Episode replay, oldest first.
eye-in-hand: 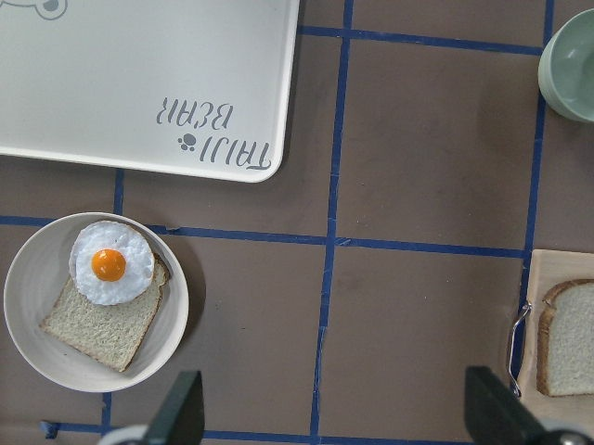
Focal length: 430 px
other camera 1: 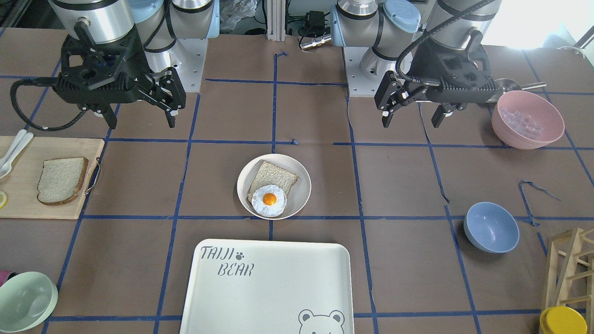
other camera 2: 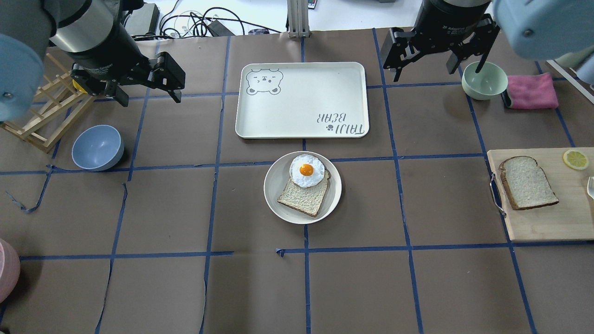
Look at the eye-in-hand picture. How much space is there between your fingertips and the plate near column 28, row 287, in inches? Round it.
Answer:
My estimate: 17 in.
